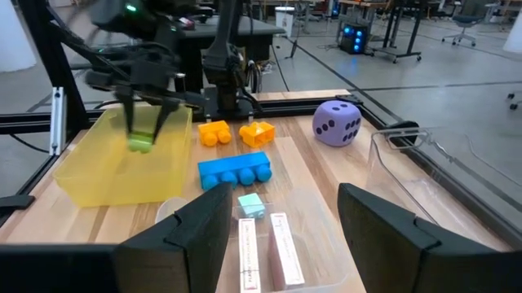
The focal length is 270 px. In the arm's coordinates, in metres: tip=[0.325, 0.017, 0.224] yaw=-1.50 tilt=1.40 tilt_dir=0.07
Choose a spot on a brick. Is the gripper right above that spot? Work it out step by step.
Brick: at (140, 142)
Going straight down, the gripper lands: below the picture
Error right in the picture ≈ -0.201 m
Error up in the picture ≈ 0.281 m
Picture right, in the arm's axes = (cos(yaw), sin(yaw)) = (cos(-1.50), sin(-1.50)) = (0.071, -0.997)
Picture up, in the arm's axes = (-sin(yaw), cos(yaw)) = (0.997, 0.071)
Move = error right · picture right + error up · picture up = -0.201 · (0.071, -0.997) + 0.281 · (0.997, 0.071) = (0.266, 0.220) m
New position = tip + move = (0.325, 0.017) + (0.266, 0.220) = (0.591, 0.237) m
Distance to move = √(0.266² + 0.220²) = 0.345 m
Lined up (within 0.02 m)? 0.345 ≥ 0.02, so no
